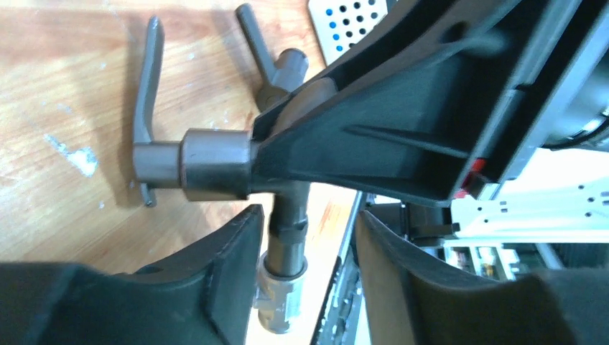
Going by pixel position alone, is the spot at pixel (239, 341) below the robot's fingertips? yes
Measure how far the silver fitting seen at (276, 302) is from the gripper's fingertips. 5cm
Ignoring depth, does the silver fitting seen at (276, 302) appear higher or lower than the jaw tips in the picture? lower
